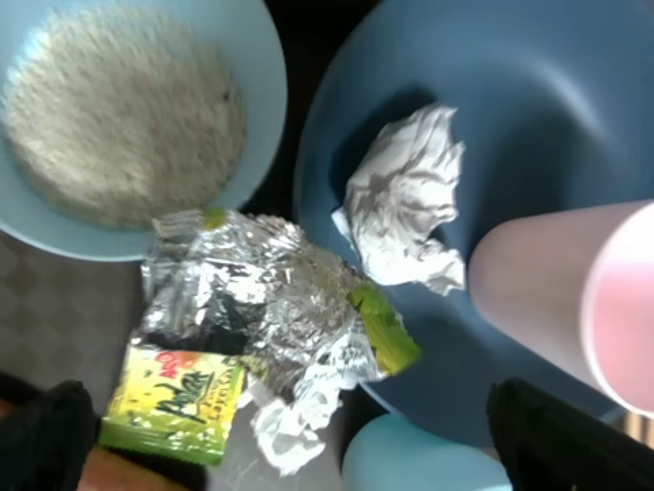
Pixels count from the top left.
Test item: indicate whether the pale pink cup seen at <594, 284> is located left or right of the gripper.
right
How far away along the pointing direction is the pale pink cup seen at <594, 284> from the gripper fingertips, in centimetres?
5.0
